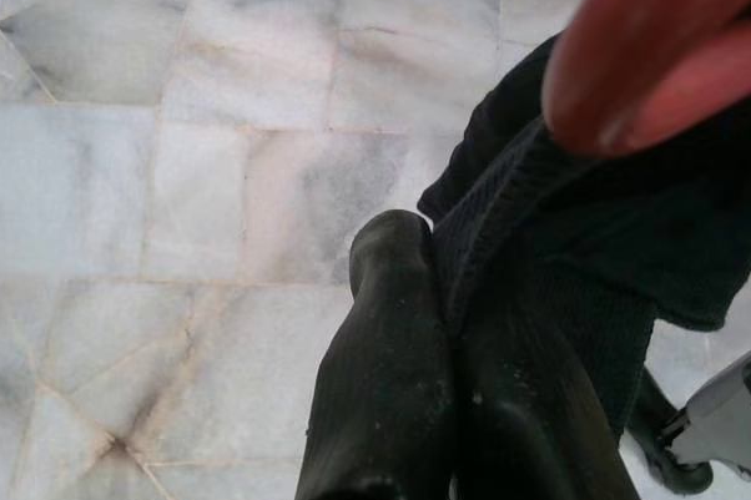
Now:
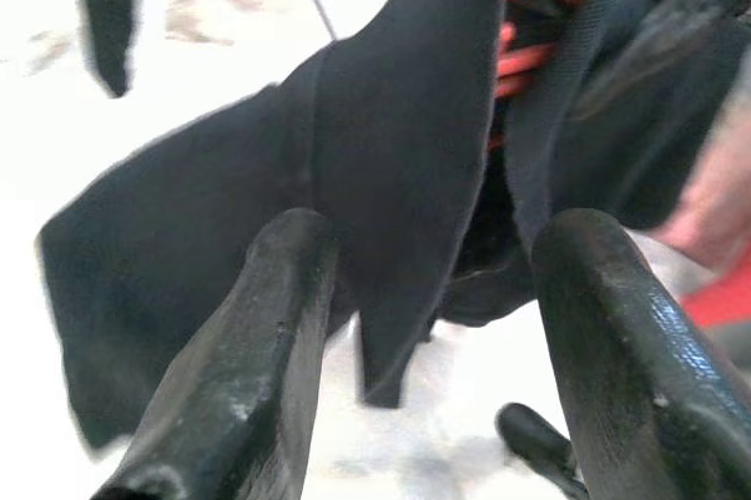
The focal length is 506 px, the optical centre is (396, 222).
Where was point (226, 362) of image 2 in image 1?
on the gripper
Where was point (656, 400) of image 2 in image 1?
on the gripper
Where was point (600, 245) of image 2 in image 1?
on the gripper
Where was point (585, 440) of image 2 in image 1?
on the gripper
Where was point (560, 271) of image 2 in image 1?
on the gripper
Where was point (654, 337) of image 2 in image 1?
on the gripper
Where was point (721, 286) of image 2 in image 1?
out of view
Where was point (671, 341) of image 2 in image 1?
on the gripper
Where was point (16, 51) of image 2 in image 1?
out of view
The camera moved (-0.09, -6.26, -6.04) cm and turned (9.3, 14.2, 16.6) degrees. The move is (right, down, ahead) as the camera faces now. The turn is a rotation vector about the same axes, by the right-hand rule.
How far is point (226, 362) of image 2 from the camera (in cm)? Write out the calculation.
Match in image 1: it moves with the camera, so can't triangulate
Estimated depth ≈ 5.7 cm
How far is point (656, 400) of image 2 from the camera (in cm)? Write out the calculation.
Match in image 1: it moves with the camera, so can't triangulate
Estimated depth ≈ 5.7 cm
